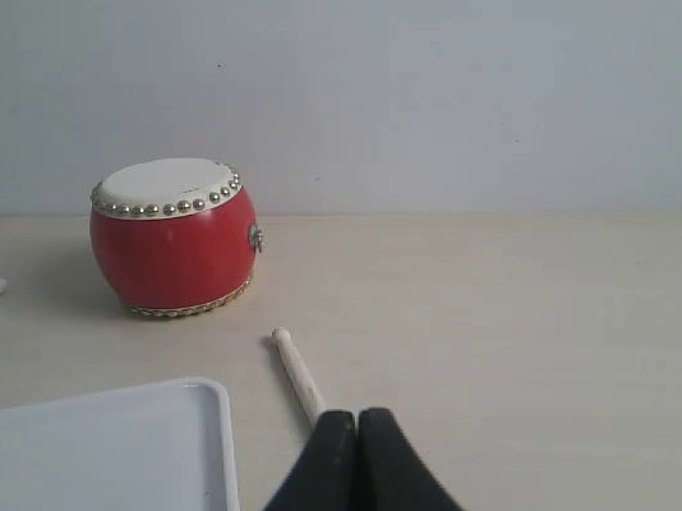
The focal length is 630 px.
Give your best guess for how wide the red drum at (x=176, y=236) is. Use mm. 134
